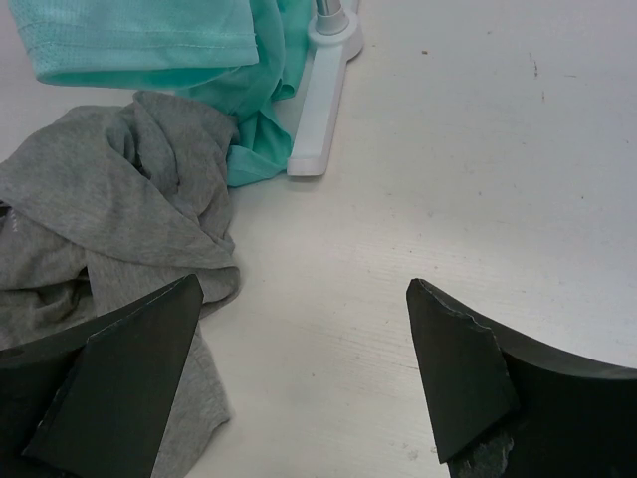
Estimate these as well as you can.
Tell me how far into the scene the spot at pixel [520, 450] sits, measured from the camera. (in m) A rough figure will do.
About 0.07 m
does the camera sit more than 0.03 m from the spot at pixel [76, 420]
Yes
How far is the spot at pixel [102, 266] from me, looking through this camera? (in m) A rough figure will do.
About 0.29 m
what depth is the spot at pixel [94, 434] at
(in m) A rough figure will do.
About 0.08 m
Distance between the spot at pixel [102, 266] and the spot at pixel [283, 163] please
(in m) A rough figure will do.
About 0.17 m
